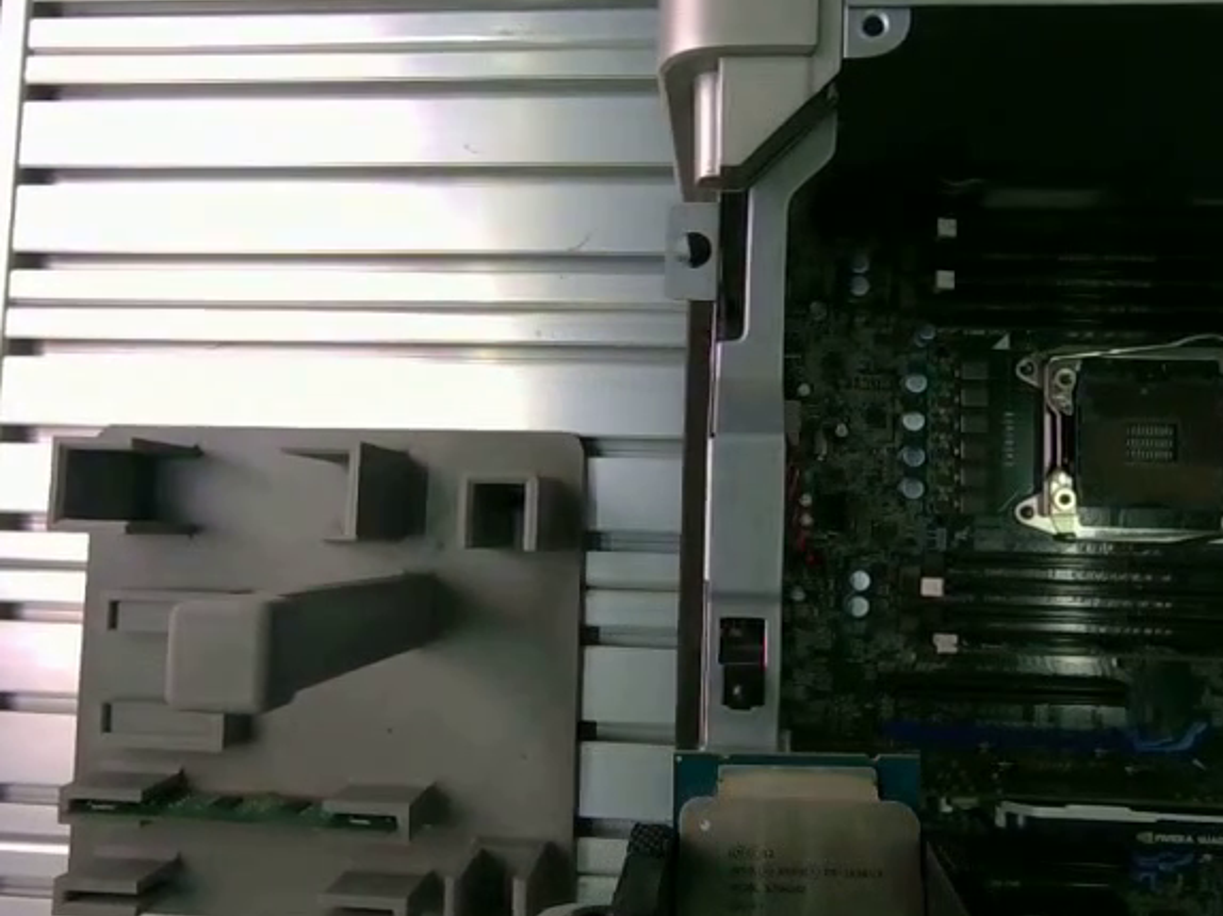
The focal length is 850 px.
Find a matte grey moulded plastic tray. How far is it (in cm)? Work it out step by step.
Pixel: (329, 727)
Endpoints: (81, 677), (578, 684)
Size in the image = √((578 − 81)² + (684 − 677)²) = 497 px
Physical size ≈ 21.5 cm
Depth = focal length × physical size ÷ size in the image = 850 × 21.5 ÷ 497 = 36.8 cm
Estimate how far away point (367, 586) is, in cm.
29.3
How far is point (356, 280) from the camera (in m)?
0.366
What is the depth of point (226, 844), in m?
0.349
